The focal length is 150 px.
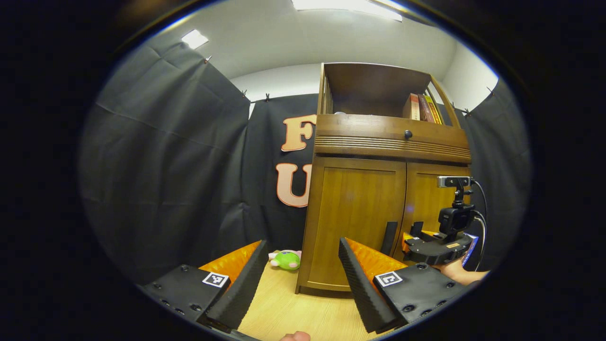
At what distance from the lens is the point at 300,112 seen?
1.115m

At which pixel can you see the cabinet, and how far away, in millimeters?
(378, 199), 389 millimeters

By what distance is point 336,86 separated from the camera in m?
0.773

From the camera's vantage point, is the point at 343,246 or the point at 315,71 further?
the point at 315,71

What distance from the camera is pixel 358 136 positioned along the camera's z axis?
43.1 centimetres

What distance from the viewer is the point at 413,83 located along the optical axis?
1.795 ft

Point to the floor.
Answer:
(293,313)

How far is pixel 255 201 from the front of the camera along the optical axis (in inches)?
42.81

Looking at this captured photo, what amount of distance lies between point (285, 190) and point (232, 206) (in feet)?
1.307

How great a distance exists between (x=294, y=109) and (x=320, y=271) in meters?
1.219

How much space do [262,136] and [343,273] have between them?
115.0cm

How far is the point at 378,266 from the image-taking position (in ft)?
0.270

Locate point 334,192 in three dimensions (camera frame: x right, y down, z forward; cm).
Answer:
(9.2, 6.7, 42.9)

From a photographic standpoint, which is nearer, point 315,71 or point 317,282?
point 317,282

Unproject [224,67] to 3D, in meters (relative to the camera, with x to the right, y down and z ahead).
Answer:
(-1.408, -2.145, 1.822)

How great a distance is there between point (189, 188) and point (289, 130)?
2.686ft

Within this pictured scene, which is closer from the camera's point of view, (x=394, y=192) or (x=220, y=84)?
(x=394, y=192)

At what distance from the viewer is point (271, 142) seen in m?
1.139

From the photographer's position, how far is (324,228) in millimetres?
414
